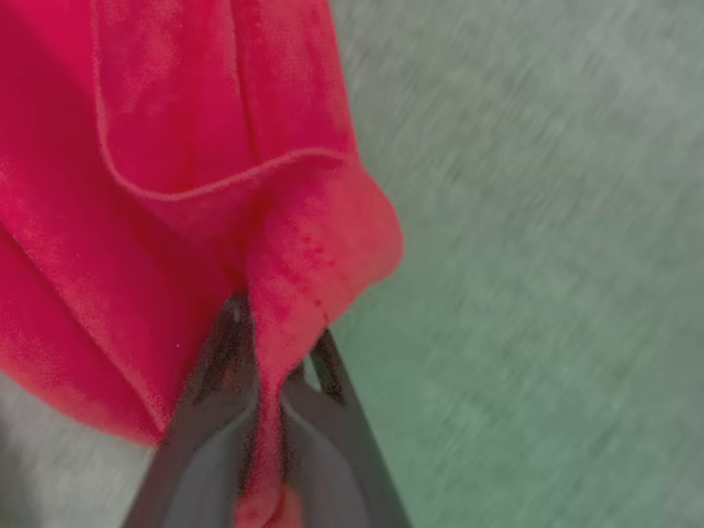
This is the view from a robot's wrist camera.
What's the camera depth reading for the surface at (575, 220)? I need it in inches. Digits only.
4.6

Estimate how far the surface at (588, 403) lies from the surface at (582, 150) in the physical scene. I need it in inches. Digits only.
1.9

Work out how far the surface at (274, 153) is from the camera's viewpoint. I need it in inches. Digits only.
4.0

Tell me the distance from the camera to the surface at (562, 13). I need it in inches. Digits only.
4.4

